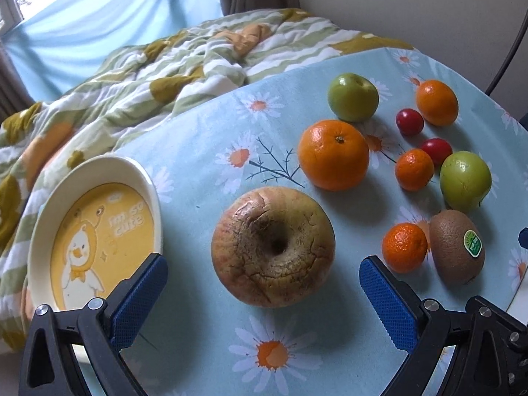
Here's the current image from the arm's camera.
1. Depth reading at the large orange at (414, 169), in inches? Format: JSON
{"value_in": 6.1}
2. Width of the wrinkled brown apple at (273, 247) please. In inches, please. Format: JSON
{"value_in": 2.6}
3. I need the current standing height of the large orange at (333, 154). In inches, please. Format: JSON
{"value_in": 1.7}
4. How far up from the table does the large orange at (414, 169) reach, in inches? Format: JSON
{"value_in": 1.3}
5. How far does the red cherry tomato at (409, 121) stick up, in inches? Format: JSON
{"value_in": 1.0}
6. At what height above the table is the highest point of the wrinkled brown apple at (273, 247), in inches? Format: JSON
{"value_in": 2.5}
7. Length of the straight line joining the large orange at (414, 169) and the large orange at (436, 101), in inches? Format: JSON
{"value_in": 4.4}
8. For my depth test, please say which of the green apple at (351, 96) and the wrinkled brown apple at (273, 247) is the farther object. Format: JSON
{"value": "green apple"}
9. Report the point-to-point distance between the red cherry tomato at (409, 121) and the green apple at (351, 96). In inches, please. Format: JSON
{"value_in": 2.8}
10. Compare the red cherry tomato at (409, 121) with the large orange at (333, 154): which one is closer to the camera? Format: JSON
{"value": "large orange"}
